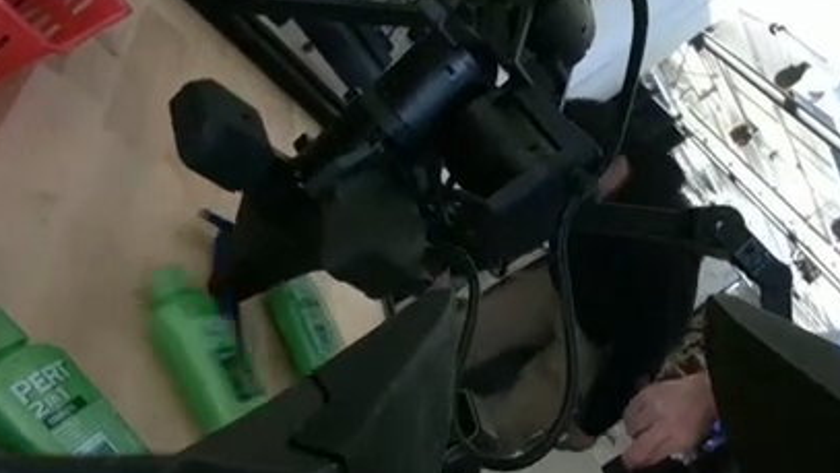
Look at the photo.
Compute the up-down displacement of the bright green bottle near (31,405) from the gripper's pointing axis in the end effector's frame.
Answer:
Offset is 9.4 cm down.
How far to go forward till I'm level with the bright green bottle near (31,405)?
Answer:
Roughly 10.1 cm.
How far to the side of the end effector does the bright green bottle near (31,405) lie?
Answer:
My estimate is 18.6 cm left.
